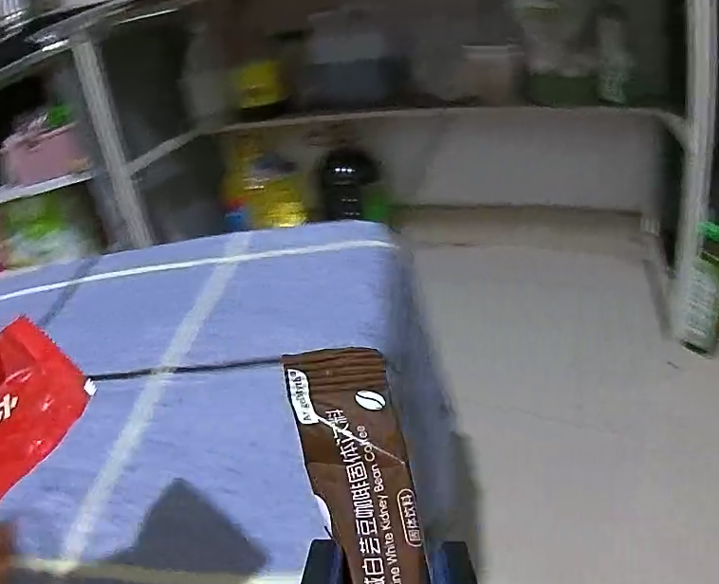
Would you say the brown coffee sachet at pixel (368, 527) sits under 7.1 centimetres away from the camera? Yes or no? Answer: No
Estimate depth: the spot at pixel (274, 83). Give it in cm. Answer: Around 118.7 centimetres
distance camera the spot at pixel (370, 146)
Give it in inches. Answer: Around 53.0 inches
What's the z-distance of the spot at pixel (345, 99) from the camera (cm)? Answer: Around 116.6 centimetres
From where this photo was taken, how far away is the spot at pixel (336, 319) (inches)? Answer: Around 15.1 inches
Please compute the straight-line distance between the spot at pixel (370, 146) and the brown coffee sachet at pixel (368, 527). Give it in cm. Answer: Around 129.4 centimetres
